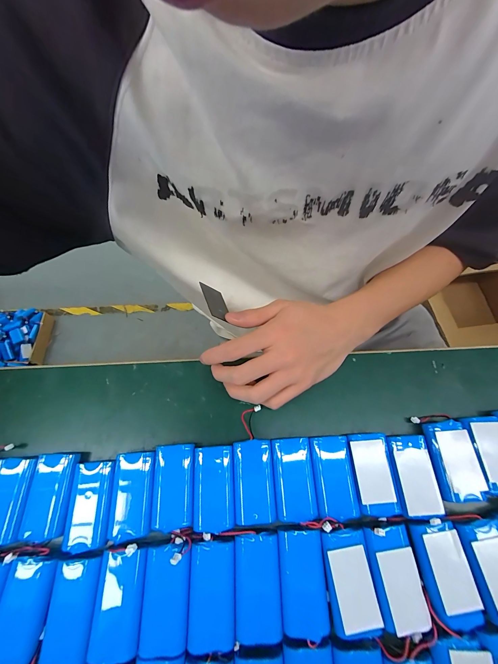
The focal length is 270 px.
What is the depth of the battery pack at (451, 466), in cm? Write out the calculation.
Edge pixels: (444, 420), (468, 502)
Physical size ≈ 8.0 cm
Size in the image = √((468 - 444)² + (502 - 420)²) = 85 px
Distance = focal length · physical size / size in the image = 270 · 8.0 / 85 = 25.4 cm
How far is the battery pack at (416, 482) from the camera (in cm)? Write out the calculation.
Edge pixels: (405, 435), (426, 519)
Physical size ≈ 8.0 cm
Size in the image = √((426 - 405)² + (519 - 435)²) = 87 px
Distance = focal length · physical size / size in the image = 270 · 8.0 / 87 = 24.8 cm
